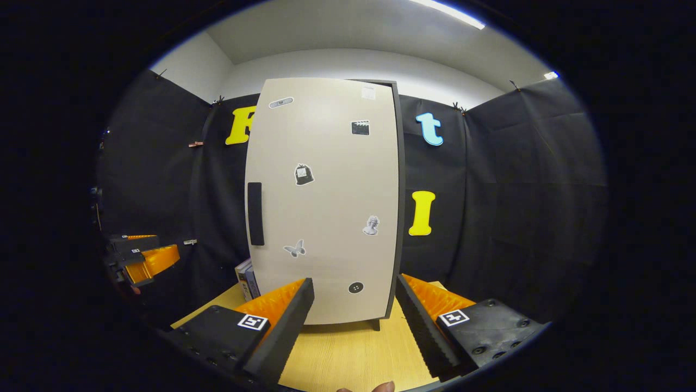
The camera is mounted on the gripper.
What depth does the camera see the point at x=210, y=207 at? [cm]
25.7 centimeters
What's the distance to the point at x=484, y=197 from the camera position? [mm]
223 millimeters
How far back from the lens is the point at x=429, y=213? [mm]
269 millimeters
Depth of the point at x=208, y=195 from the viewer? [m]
0.254 meters
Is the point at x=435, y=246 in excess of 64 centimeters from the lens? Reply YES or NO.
NO
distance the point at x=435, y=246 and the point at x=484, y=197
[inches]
5.1 inches
